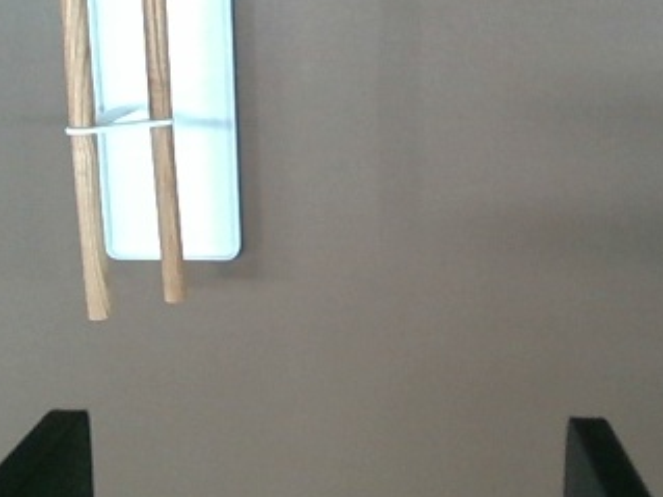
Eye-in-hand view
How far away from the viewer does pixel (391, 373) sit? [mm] approximately 650 millimetres
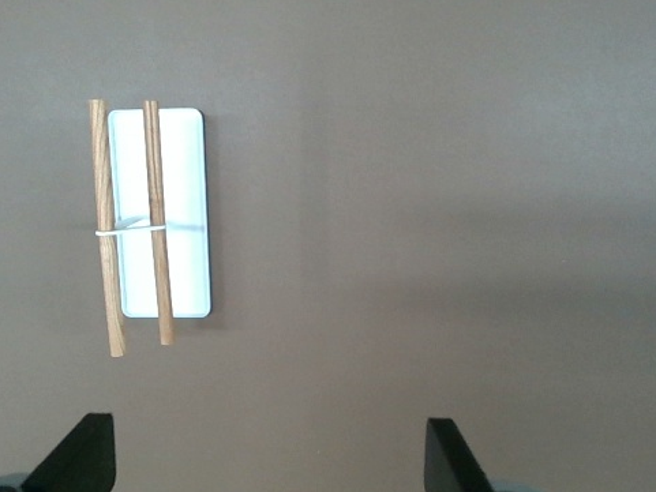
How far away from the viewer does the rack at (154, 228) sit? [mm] approximately 506 millimetres
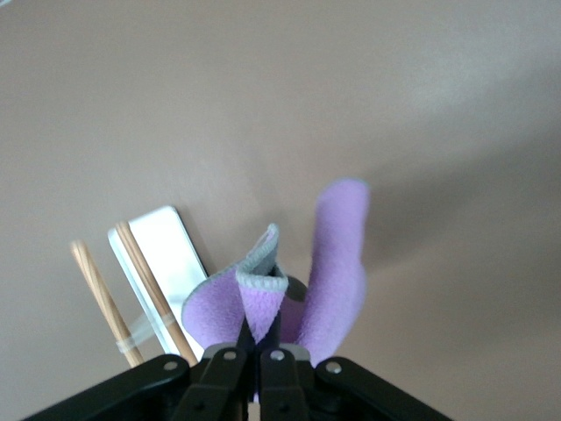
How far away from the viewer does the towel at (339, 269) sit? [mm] approximately 206 millimetres
